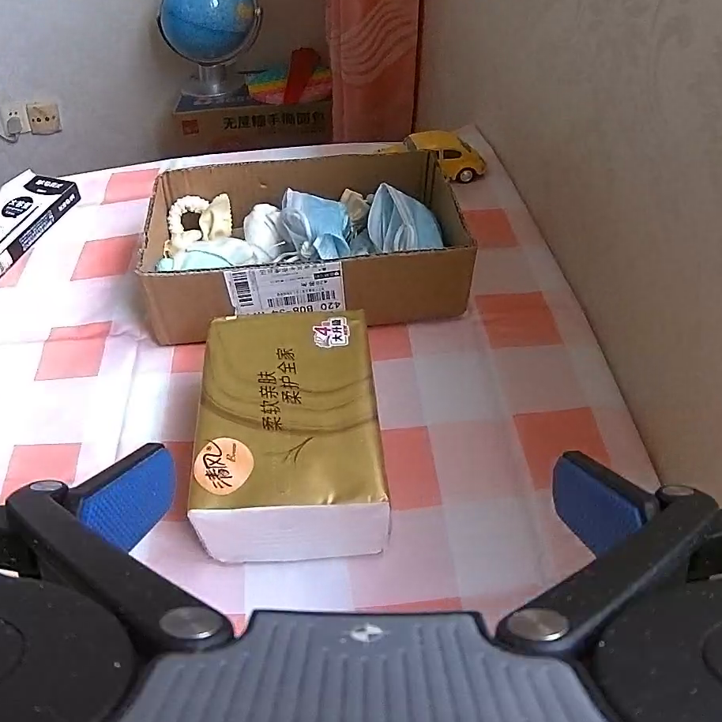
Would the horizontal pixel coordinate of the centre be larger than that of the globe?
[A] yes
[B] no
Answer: A
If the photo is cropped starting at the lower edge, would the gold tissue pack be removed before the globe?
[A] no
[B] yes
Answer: B
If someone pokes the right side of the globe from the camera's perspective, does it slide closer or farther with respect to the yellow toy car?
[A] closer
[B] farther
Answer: B
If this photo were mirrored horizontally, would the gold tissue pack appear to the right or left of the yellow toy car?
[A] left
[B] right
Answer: B
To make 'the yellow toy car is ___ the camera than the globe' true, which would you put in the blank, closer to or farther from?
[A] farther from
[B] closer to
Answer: B
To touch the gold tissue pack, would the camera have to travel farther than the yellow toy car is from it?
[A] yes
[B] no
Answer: B
